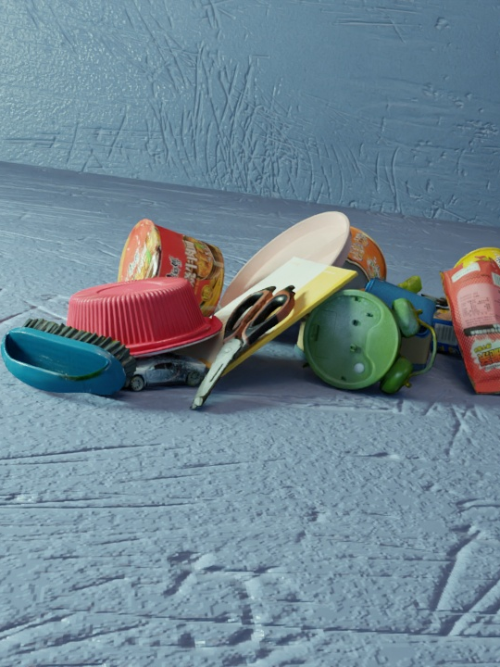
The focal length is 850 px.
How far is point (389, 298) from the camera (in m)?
1.081
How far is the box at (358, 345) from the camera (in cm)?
111.9
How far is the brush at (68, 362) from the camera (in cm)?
84.7
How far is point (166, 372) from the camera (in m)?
0.894
